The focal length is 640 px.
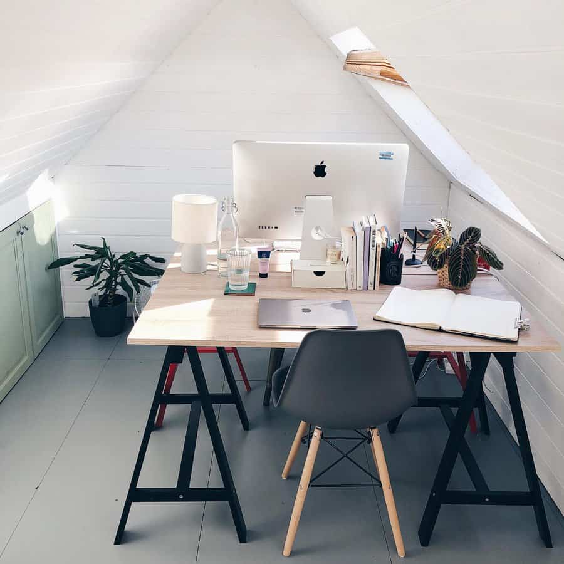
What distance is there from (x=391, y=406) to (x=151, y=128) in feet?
8.76

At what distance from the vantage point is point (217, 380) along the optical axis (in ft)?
11.9

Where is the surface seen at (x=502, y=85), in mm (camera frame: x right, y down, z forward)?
(449, -400, 1292)

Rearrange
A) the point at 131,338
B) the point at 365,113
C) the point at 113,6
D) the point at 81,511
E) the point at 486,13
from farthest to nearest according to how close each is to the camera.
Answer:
1. the point at 365,113
2. the point at 81,511
3. the point at 131,338
4. the point at 113,6
5. the point at 486,13

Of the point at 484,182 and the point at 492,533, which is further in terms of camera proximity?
the point at 484,182

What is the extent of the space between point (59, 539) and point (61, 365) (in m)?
1.49

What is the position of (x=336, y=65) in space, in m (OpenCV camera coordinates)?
(0.34, -1.35, 3.97)

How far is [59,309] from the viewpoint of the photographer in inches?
171

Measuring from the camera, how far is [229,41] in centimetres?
392

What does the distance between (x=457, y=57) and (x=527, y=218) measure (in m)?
1.11

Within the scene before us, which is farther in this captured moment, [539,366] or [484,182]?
[484,182]

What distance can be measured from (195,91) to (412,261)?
1920 mm

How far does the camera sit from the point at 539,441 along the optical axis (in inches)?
112

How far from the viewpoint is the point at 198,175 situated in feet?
13.8

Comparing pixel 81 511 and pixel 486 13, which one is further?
pixel 81 511

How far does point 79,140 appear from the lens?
3.75m

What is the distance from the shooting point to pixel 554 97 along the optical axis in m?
1.10

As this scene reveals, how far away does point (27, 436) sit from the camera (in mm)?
3062

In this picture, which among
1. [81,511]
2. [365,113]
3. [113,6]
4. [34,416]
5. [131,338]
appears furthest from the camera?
[365,113]

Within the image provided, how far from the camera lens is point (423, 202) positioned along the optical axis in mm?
4270

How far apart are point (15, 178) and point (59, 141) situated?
304 millimetres

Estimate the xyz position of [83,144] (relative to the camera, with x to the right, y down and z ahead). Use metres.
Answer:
(-1.26, -0.87, 4.04)

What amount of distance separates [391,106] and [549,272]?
1.41 meters
